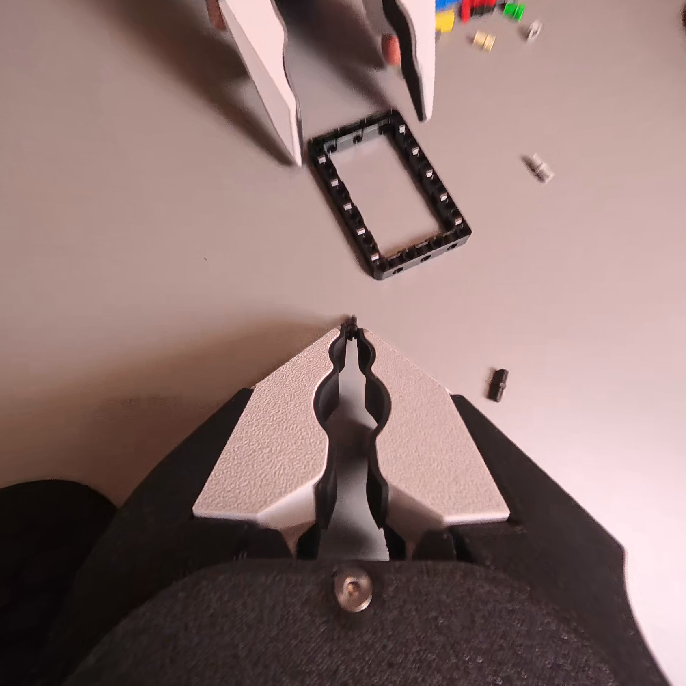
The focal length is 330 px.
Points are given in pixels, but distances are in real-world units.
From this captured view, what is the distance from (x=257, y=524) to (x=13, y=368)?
173mm

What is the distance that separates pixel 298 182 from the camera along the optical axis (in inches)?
7.37

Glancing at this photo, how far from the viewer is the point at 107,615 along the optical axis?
0.160 feet

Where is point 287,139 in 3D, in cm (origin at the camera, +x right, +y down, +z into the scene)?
(-2.7, -10.1, 17.2)

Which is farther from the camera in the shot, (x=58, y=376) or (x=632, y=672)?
(x=58, y=376)

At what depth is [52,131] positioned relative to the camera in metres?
0.196

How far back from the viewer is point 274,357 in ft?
0.530

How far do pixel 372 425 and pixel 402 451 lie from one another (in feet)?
0.258

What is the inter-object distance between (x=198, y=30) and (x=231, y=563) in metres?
0.287

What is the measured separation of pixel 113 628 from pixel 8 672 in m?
0.128

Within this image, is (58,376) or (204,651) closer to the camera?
(204,651)

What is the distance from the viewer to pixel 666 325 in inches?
6.43

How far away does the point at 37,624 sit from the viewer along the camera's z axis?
117 millimetres

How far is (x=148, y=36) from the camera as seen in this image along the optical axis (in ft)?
0.701

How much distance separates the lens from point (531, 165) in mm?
189

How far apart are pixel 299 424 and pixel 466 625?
53 millimetres

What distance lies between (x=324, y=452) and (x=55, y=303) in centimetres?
17.3

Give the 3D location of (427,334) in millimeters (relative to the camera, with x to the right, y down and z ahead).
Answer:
(43, -3, 164)

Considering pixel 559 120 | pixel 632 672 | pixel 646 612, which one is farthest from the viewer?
pixel 559 120

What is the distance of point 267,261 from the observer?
0.175m

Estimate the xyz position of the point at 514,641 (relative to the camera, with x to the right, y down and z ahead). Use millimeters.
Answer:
(23, 41, 41)

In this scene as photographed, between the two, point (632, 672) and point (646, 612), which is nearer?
point (632, 672)

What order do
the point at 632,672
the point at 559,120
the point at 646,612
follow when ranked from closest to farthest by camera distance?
the point at 632,672, the point at 646,612, the point at 559,120
